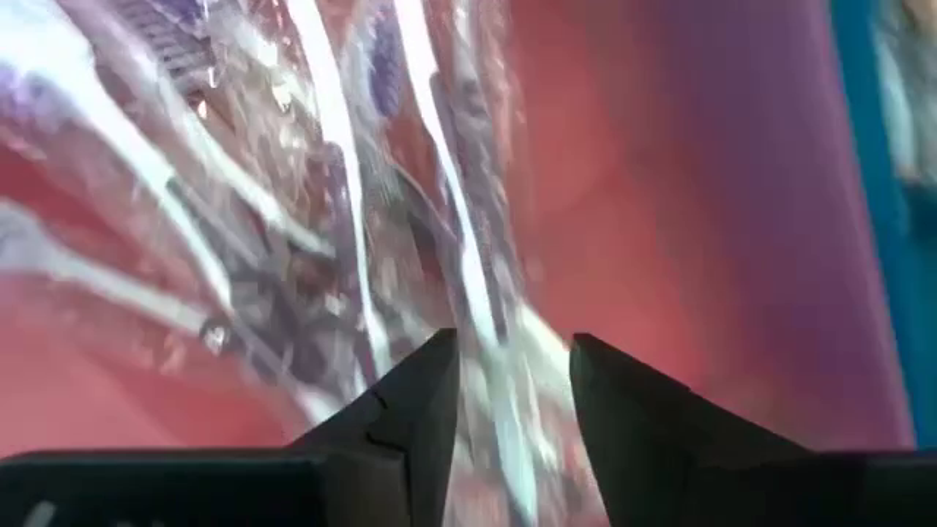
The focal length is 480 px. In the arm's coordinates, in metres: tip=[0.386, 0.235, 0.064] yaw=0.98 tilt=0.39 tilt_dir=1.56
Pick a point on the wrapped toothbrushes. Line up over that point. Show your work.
Wrapped toothbrushes: pixel (337, 191)
Going straight down, the gripper lands at: (467, 316)
Gap right in the picture ≈ -0.037 m
Gap up in the picture ≈ 0.038 m
Picture right, in the arm's axes = (cos(yaw), sin(yaw)) = (cos(0.98), sin(0.98)) = (0.557, 0.830)
Picture up, in the arm's axes = (-sin(yaw), cos(yaw)) = (-0.830, 0.557)
Move = gap right · picture right + gap up · picture up = -0.037 · (0.557, 0.830) + 0.038 · (-0.830, 0.557) = (-0.052, -0.010) m
Goal = tip + move = (0.386, 0.235) + (-0.052, -0.010) = (0.334, 0.225) m
Length of the move = √((-0.052)² + (-0.010)²) = 0.053 m
Lined up already (within 0.02 m)? 0.053 ≥ 0.02, so no
